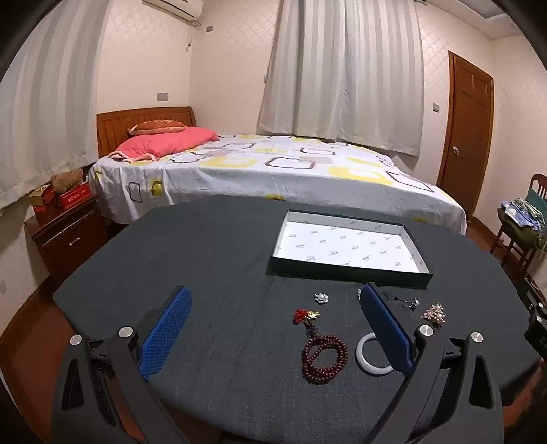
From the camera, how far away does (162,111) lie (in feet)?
5.120

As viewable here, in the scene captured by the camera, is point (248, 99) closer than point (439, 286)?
No

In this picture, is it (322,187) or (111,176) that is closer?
(322,187)

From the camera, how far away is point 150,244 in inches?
17.33

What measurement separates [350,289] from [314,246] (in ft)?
0.462

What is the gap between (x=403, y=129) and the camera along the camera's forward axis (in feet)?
5.409

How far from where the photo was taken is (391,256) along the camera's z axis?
1.425ft

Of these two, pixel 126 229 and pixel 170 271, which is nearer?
pixel 170 271

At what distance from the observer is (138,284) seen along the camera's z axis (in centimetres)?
32.4

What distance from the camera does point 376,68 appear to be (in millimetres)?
1410

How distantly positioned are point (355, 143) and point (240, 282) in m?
1.982

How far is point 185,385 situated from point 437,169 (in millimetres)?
2660

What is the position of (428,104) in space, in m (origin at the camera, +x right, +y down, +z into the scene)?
(1.608, -1.310, 1.473)

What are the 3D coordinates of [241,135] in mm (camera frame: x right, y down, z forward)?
(-356, -959, 1995)

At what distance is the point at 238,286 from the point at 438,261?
494mm

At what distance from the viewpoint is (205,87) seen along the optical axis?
1.874 m

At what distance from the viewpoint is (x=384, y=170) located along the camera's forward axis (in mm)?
941

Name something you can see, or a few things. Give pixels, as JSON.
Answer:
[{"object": "white bangle", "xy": [372, 355]}, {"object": "red bead bracelet", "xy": [323, 357]}]
